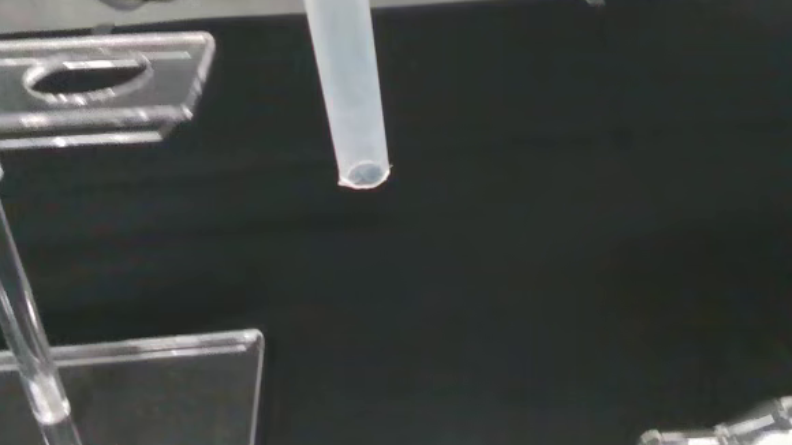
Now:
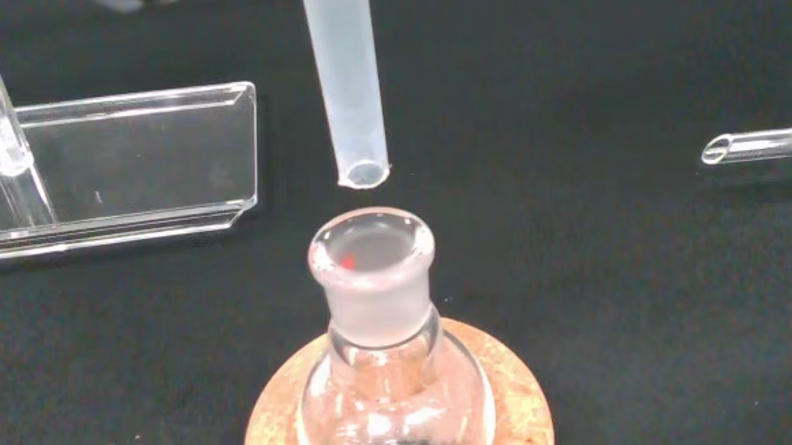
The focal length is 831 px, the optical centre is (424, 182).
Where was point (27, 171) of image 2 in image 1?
[65, 420]
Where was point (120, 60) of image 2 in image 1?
[151, 293]
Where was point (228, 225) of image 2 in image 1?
out of view
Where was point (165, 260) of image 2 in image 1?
out of view
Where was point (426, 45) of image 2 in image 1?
[416, 292]
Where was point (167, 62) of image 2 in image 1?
[190, 297]
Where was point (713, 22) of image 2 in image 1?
[671, 284]
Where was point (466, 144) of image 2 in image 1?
[438, 409]
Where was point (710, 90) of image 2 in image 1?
[658, 364]
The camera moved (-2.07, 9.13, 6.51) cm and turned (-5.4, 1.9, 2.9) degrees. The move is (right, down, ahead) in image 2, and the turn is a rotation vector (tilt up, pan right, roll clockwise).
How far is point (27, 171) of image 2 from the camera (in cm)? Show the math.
Same point in image 1: (65, 420)
Lens distortion: small
Corrected for the turn = (65, 420) rotated by (5.4, -1.9, -2.9) degrees = (51, 358)
Parallax in y = 358 - 171 = 187 px
Pixels from centre = 358 - 182 = 176 px
Depth = (focal length * move down - pixels from centre * move ahead) / parallax = (831 * 9.13 - 176 * 6.51) / 187 = (7587.03 - 1145.76) / 187 = 6441.27 / 187 = 34.4 cm
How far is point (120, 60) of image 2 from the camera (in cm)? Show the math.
Same point in image 1: (151, 293)
Lens distortion: small
Corrected for the turn = (151, 293) rotated by (5.4, -1.9, -2.9) degrees = (127, 229)
Parallax in y = 229 - 60 = 169 px
Pixels from centre = 229 - 182 = 47 px
Depth = (focal length * move down - pixels from centre * move ahead) / parallax = (831 * 9.13 - 47 * 6.51) / 169 = (7587.03 - 305.97) / 169 = 7281.06 / 169 = 43.1 cm
